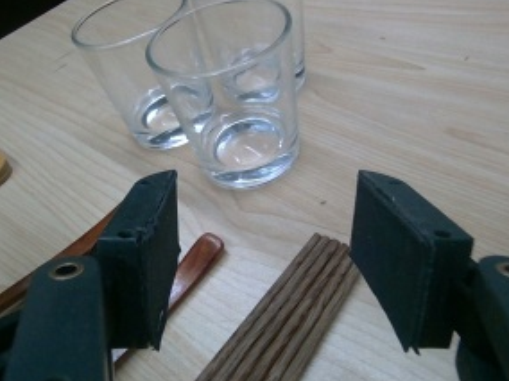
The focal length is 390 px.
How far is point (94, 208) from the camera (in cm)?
24.9
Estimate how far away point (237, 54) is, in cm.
23.3
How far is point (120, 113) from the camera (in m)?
0.261
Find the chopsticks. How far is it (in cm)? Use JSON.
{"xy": [285, 317], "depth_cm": 17.0}
